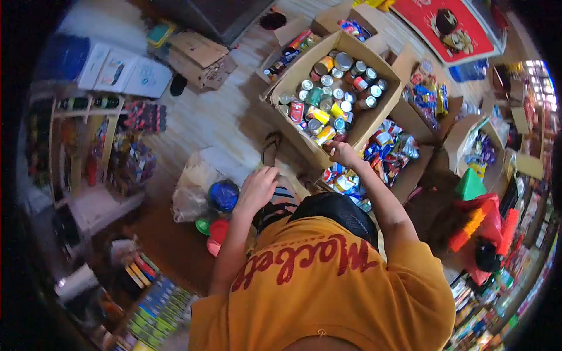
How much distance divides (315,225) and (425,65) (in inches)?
42.34

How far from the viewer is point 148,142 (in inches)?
44.00

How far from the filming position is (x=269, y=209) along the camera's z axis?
2.030 feet

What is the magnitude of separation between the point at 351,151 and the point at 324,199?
16.2 centimetres

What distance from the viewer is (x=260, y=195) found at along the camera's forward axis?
392mm

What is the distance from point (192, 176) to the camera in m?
0.90

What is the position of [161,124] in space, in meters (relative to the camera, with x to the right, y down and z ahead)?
(-1.039, -0.399, 1.121)

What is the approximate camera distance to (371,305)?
14.9cm

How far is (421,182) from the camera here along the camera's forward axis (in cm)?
87.2

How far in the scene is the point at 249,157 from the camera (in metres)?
1.18

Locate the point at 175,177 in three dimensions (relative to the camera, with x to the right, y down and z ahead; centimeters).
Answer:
(-94.1, 2.6, 124.4)

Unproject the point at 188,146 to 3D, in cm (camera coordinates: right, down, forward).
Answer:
(-77.9, -21.3, 119.4)

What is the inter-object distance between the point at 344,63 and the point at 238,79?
30.67 inches

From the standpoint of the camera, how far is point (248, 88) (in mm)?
1131

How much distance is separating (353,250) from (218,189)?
812 millimetres

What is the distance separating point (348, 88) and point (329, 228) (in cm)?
72.1

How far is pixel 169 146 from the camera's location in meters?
1.17
